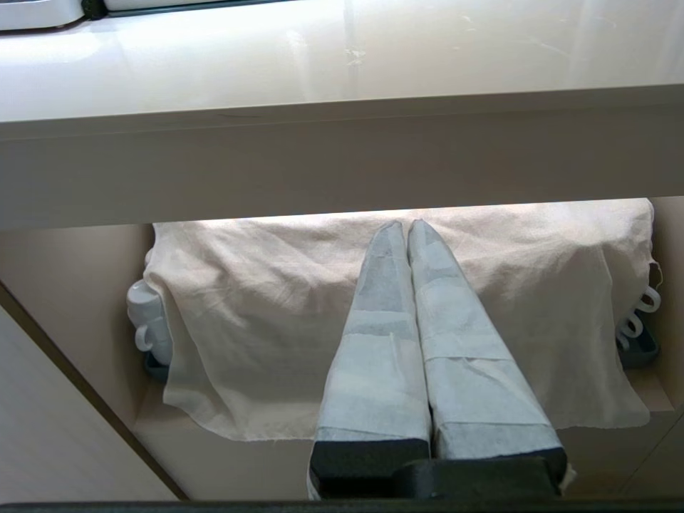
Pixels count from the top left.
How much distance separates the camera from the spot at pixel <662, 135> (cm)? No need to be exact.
roughly 34 centimetres

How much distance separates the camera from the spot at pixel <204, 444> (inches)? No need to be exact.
roughly 28 inches

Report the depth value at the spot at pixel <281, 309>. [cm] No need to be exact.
roughly 66 centimetres

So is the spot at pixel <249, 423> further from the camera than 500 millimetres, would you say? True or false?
true

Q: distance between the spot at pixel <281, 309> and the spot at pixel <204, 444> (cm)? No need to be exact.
roughly 26 centimetres

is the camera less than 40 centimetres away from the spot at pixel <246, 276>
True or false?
false

